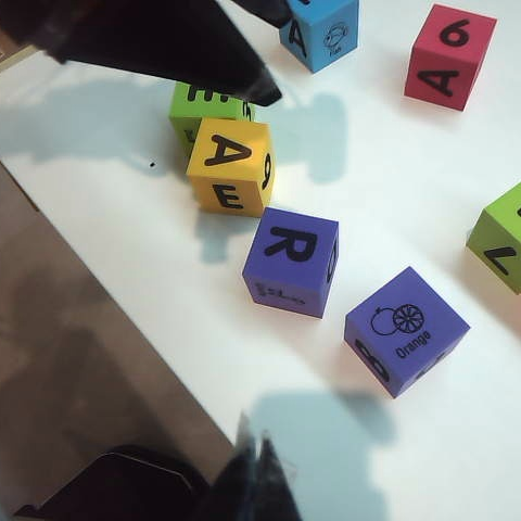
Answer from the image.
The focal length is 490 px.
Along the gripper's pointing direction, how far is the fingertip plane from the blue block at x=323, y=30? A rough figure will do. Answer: ~38 cm
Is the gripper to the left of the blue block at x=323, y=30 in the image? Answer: yep
